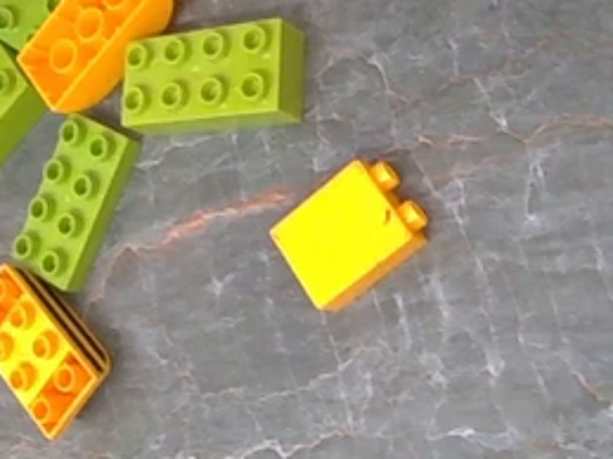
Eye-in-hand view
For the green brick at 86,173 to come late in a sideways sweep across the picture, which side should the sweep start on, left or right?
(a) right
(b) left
a
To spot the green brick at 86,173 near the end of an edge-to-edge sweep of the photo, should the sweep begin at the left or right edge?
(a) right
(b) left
a
